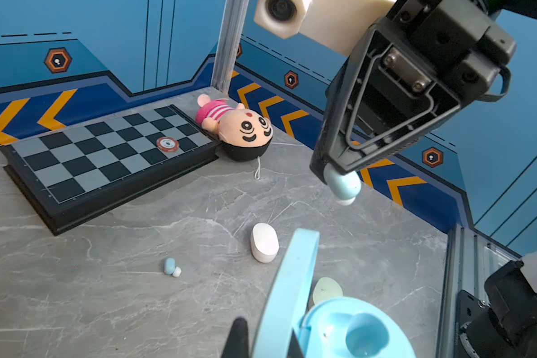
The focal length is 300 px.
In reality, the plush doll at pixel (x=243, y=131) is 0.091 m wide.
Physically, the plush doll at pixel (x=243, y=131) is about 0.171 m in length.
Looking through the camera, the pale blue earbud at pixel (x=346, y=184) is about 0.157 m away.
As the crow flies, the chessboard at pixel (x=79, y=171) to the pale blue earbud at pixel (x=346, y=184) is 0.434 m.
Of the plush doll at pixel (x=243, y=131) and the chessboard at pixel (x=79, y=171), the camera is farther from the plush doll.
